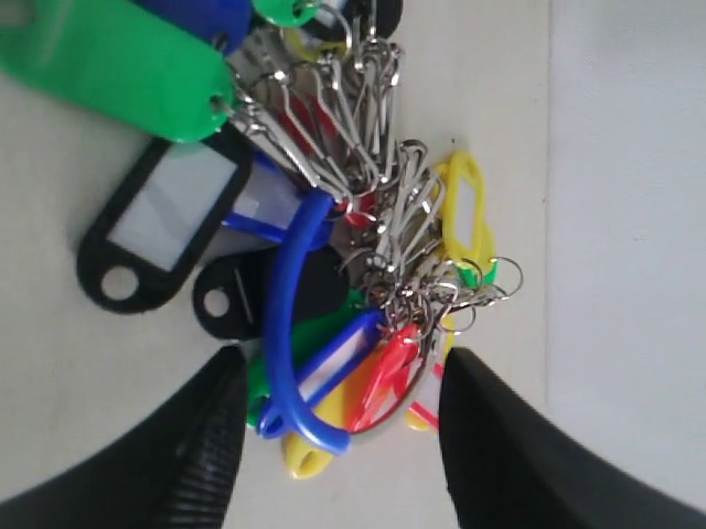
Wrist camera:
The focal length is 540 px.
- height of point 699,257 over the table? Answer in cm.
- 7 cm
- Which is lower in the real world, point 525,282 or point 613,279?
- Point 525,282
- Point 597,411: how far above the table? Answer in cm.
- 3 cm
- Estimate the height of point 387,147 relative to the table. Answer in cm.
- 2 cm
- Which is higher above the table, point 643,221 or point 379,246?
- Point 643,221
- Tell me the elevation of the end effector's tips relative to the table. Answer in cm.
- 4 cm
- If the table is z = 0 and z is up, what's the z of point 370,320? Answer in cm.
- 2 cm
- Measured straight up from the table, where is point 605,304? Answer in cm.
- 3 cm
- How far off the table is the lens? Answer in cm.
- 12 cm
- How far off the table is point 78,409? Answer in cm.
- 0 cm
